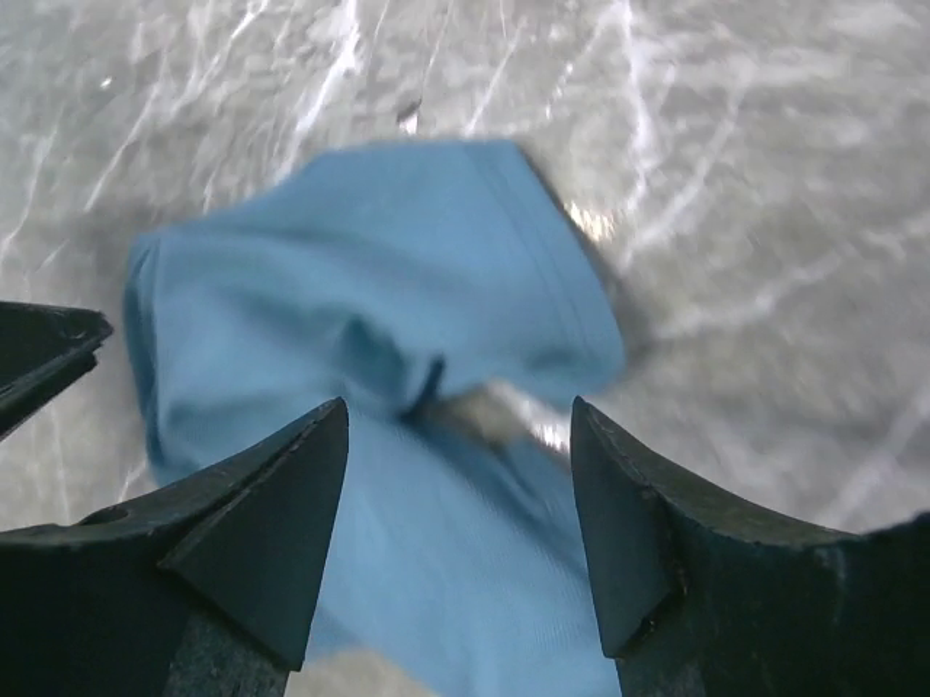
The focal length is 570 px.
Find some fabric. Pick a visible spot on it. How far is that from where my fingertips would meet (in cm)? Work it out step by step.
Where the fingertips would meet: at (456, 416), depth ≈ 14.9 cm
Fabric: at (395, 262), depth ≈ 21.6 cm
Forward = object depth - fingertip depth = 21.6 - 14.9 = 6.7 cm
Right of the fingertips ≈ -2.5 cm
Down from the fingertips ≈ -5.0 cm
Total distance = √(forward² + right² + down²) = √(6.7² + (-2.5)² + (-5.0)²) = 8.7 cm
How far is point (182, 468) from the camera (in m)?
0.232
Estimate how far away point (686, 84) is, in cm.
19.6
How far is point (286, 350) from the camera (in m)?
0.211
